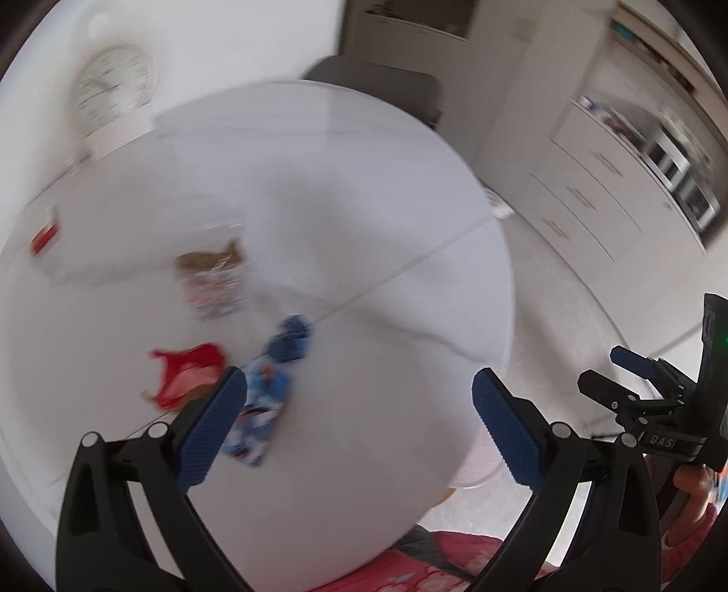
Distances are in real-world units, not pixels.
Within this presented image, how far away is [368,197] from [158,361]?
1.226ft

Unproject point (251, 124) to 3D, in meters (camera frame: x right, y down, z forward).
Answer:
(-0.242, -0.384, 0.508)

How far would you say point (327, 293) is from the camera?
1.075 feet

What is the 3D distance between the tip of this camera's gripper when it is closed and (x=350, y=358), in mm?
166

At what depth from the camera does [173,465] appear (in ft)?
0.18

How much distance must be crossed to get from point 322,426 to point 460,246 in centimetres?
31.3

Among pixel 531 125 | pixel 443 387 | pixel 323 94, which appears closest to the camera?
pixel 443 387

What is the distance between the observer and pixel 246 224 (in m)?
0.36

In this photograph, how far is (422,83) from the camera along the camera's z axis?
660 millimetres

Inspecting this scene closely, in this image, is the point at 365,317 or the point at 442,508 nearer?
the point at 365,317

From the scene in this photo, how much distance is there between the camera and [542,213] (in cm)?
149.6

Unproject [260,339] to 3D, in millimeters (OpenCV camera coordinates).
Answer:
(-107, 45, 288)

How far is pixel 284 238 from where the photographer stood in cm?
35.8

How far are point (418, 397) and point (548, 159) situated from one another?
5.702 ft

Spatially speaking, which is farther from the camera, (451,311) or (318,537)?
(451,311)

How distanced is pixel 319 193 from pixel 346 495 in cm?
40.3

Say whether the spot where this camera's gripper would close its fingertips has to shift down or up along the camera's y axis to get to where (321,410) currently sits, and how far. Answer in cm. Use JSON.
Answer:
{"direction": "down", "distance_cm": 7.8}

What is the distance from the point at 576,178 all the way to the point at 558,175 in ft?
0.41

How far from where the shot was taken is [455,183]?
1.592 feet

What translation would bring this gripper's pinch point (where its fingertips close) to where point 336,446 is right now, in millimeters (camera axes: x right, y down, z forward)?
(-23, 111, 115)

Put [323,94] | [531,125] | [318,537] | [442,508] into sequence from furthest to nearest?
[531,125] > [442,508] > [323,94] > [318,537]

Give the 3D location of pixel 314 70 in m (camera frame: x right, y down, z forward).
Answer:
(-0.156, -0.769, 0.719)

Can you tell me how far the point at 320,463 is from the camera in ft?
0.77

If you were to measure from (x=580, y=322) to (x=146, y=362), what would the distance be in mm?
1928

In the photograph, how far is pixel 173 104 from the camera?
525mm

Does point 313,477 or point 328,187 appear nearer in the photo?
point 313,477

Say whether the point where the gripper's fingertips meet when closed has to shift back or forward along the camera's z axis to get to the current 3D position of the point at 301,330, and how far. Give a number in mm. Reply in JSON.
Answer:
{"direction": "forward", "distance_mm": 137}
